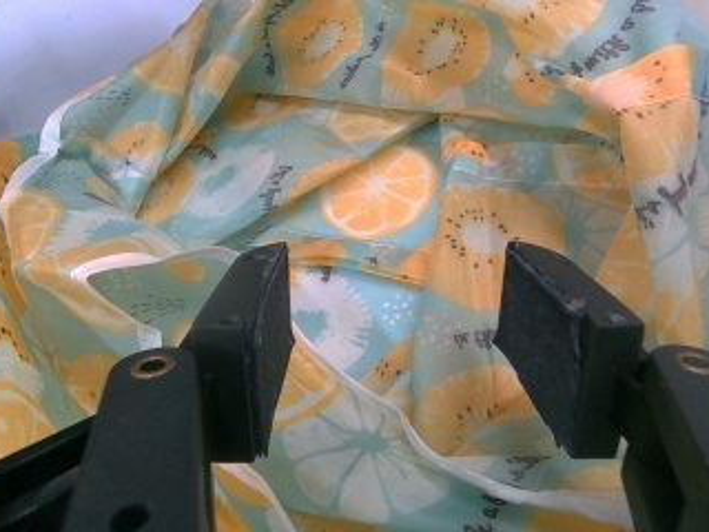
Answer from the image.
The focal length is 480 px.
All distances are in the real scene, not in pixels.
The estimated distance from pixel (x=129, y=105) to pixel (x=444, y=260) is 15.2 centimetres.
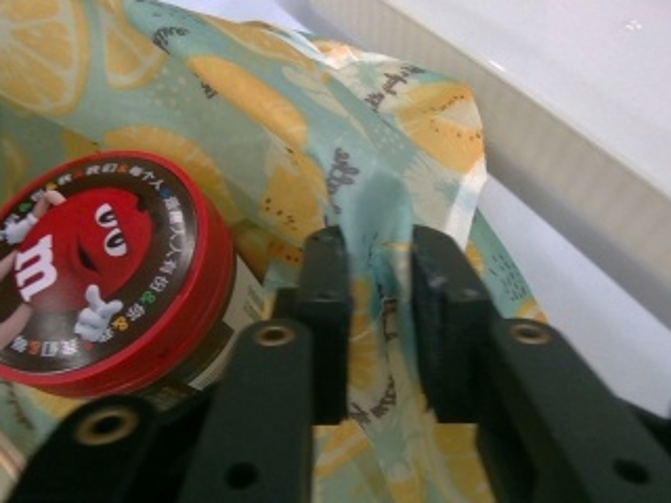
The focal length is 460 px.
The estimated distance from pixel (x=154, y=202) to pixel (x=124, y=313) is 2.8 centimetres.
